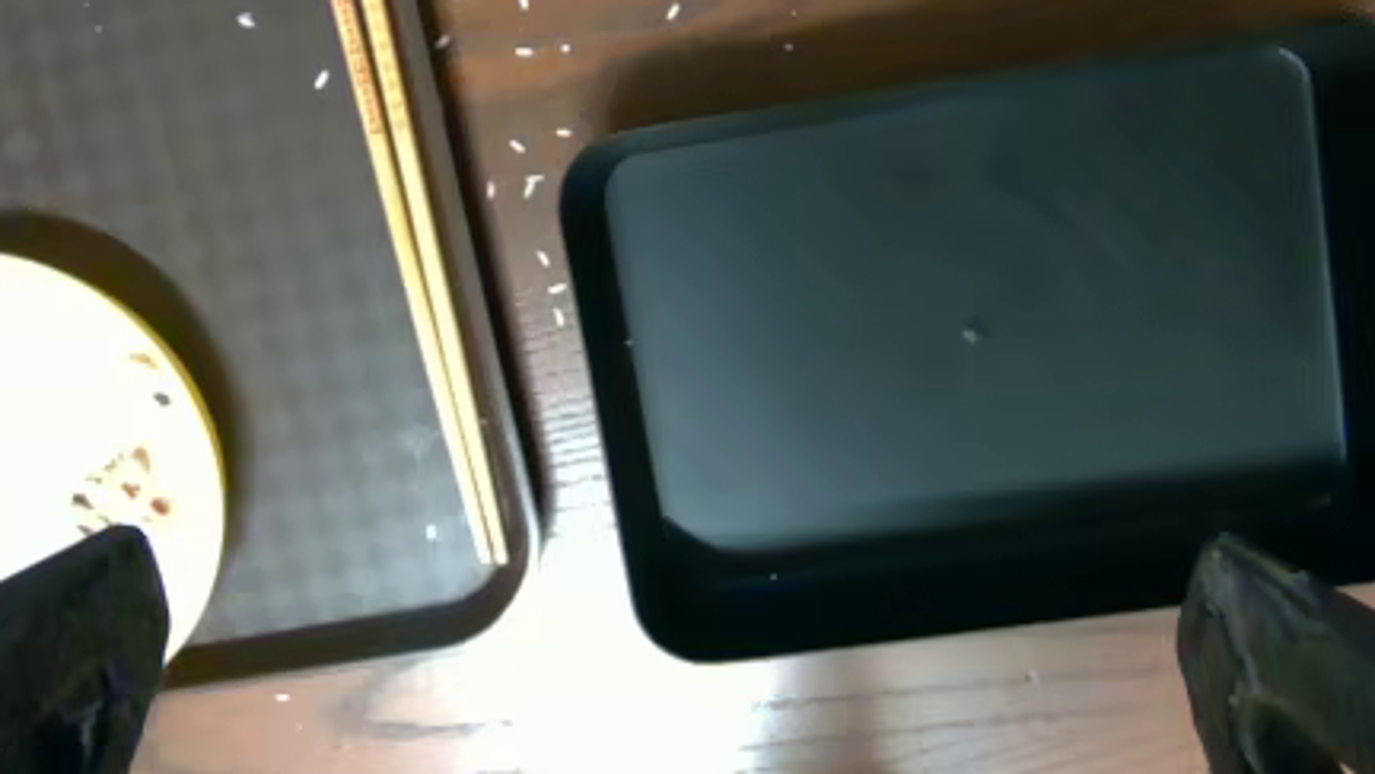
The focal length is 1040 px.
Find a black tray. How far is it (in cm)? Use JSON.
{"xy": [1010, 342], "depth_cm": 36.9}
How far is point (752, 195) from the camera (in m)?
0.370
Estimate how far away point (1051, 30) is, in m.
0.357
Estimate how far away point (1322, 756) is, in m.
0.081
